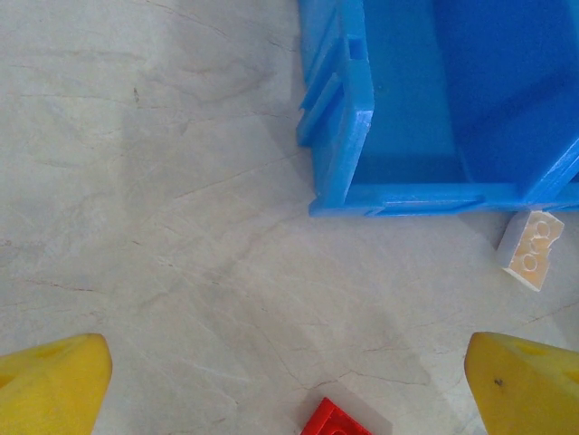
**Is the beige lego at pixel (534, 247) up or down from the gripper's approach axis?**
In the gripper's frame, pointing straight at the beige lego at pixel (534, 247) requires the gripper to move down.

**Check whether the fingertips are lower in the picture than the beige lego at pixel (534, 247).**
Yes.

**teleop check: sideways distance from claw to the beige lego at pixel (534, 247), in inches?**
Roughly 7.7 inches to the right for the beige lego at pixel (534, 247).

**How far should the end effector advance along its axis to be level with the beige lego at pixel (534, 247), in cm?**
17.0 centimeters or so.

